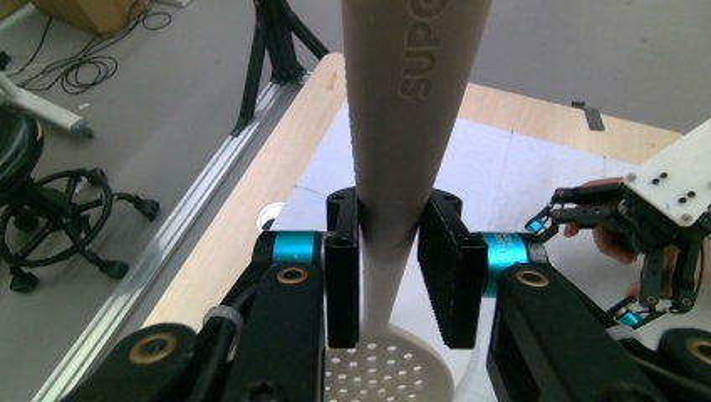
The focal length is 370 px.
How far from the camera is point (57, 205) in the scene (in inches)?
40.16

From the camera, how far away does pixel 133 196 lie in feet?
3.686

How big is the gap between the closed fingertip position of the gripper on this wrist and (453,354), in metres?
0.307

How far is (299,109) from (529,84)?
4.070 feet

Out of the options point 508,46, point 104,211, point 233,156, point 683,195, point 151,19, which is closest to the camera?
point 683,195

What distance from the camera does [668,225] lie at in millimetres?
295

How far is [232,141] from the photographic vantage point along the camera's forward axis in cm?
133.0

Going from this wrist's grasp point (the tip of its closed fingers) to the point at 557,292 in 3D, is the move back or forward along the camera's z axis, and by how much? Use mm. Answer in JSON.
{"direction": "back", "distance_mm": 49}

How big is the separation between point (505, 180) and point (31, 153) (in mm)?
1000

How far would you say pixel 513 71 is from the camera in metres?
1.516

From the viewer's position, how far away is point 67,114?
4.329ft

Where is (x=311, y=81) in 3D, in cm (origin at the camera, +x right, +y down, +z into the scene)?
(-7.6, -20.5, 62.1)

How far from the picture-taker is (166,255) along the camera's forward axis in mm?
1110

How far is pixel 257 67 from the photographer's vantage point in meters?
1.275

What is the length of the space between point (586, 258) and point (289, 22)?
3.921 ft

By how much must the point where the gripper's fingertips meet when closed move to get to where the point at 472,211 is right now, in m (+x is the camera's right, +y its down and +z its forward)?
(0.138, 0.006, 0.349)

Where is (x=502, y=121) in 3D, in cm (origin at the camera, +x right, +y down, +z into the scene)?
(22.4, -12.2, 55.6)

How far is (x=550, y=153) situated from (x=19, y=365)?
1.352 metres

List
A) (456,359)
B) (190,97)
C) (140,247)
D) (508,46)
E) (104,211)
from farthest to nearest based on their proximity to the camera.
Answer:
1. (508,46)
2. (190,97)
3. (140,247)
4. (104,211)
5. (456,359)

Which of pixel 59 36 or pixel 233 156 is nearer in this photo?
pixel 233 156

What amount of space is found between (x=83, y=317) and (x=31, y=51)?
4.432ft

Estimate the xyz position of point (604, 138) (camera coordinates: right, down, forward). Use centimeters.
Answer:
(36.8, -9.3, 53.5)

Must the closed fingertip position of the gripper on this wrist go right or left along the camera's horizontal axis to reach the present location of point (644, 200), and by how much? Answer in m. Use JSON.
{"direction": "right", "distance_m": 0.223}

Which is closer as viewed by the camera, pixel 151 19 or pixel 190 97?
pixel 190 97

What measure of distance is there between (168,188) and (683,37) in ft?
7.247

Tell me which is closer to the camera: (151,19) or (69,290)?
(69,290)

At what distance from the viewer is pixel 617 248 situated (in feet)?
1.182
